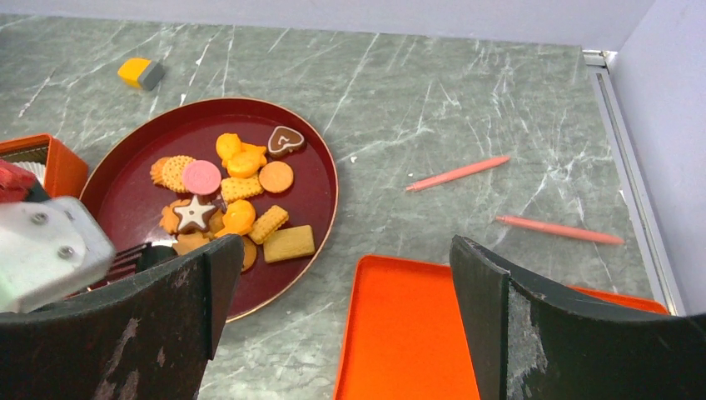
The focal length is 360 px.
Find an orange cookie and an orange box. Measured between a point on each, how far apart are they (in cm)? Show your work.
Orange cookie: at (275, 174), depth ≈ 44.3 cm
Orange box: at (40, 149), depth ≈ 42.7 cm
Gap in the image plane ≈ 28.1 cm
Depth gap = 44.3 - 42.7 = 1.6 cm
Total distance = sqrt(gap in the image plane^2 + depth gap^2) = sqrt(28.1^2 + 1.6^2) = 28.1 cm
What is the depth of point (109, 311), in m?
0.072
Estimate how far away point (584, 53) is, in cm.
57.3
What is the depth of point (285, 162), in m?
0.463
